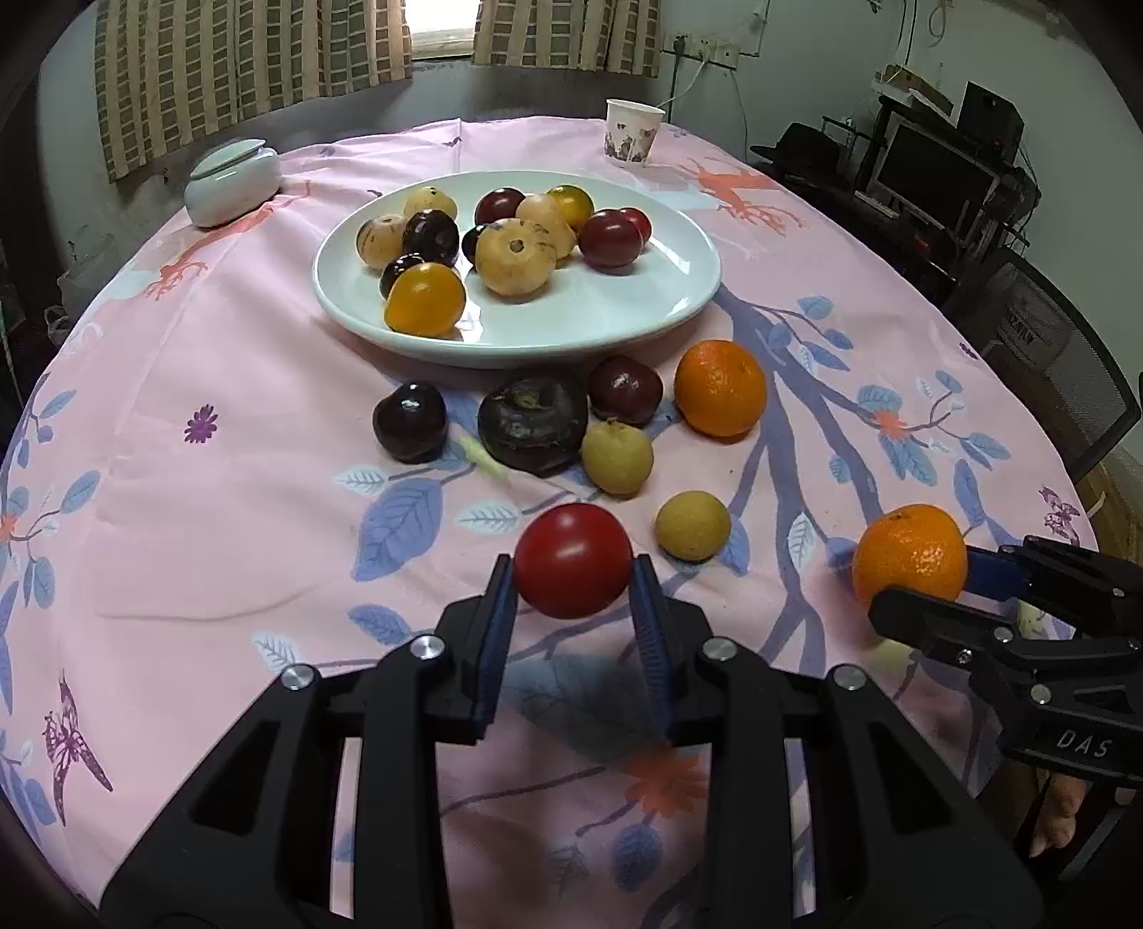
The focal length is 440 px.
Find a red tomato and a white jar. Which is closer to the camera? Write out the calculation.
Red tomato: pixel (573, 556), depth ≈ 10.7 cm
White jar: pixel (243, 176), depth ≈ 32.7 cm
Comparison: 10.7 < 32.7
Closer to the camera: red tomato
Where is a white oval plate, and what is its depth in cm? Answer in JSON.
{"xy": [585, 311], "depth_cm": 23.9}
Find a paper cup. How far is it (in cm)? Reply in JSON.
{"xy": [633, 123], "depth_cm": 40.3}
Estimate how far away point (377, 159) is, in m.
0.44
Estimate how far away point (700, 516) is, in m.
0.15
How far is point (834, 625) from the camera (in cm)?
14.1
